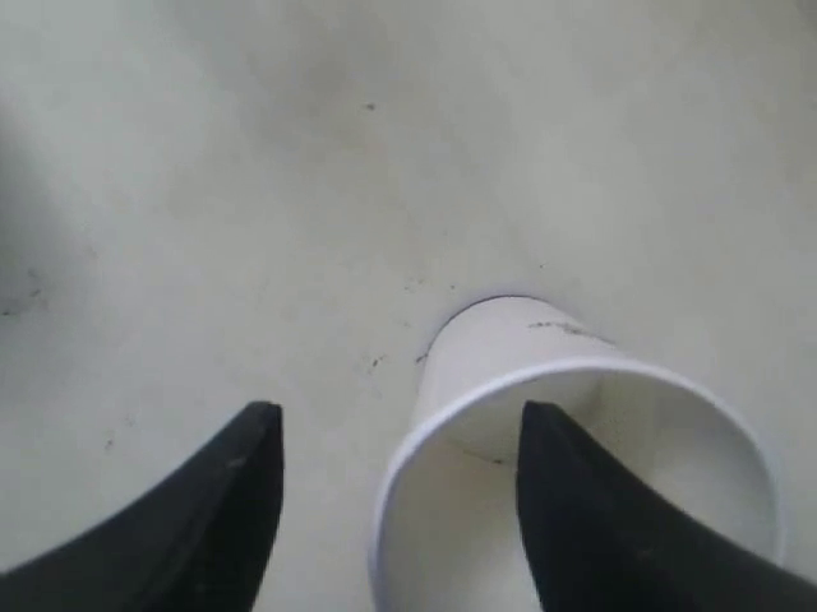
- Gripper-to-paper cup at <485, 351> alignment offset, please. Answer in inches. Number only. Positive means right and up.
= [0.7, 0.5]
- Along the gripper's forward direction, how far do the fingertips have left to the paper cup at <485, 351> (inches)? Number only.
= 0.6
